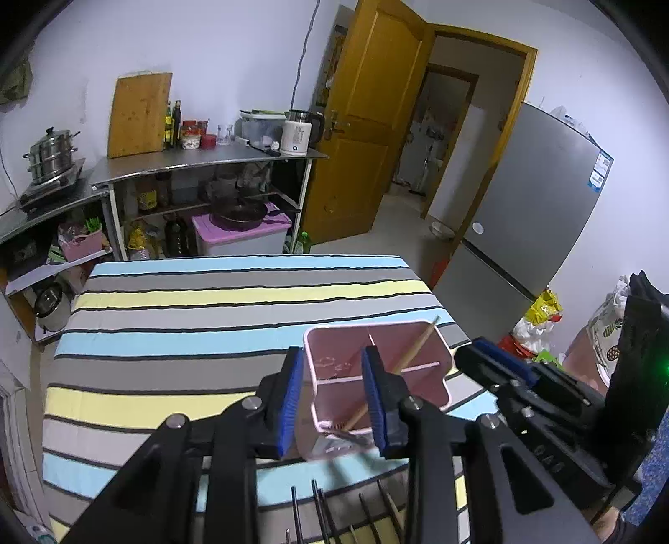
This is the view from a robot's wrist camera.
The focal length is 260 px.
From the viewpoint of this photo, the spot at pixel 360,186 is 1.84 m away.
Of the spot at pixel 292,461 and the spot at pixel 358,223, the one in front from the camera's view is the spot at pixel 292,461.
Looking through the camera, the spot at pixel 368,205 is about 2.06 m away.
